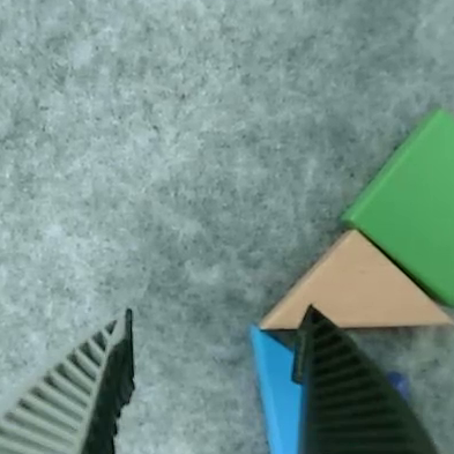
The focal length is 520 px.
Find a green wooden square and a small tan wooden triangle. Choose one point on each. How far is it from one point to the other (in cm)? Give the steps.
Green wooden square: at (446, 203), depth ≈ 12.7 cm
Small tan wooden triangle: at (359, 291), depth ≈ 12.9 cm
Gap in the image plane ≈ 3.0 cm
Depth gap = 12.9 − 12.7 = 0.2 cm
Distance = √(gap in the image plane² + depth gap²) = √(3.0² + 0.2²) = 3.0 cm
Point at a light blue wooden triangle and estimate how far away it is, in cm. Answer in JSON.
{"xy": [275, 417], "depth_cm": 13.3}
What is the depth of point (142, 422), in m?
0.141
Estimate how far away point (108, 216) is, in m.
0.137
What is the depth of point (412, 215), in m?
0.128
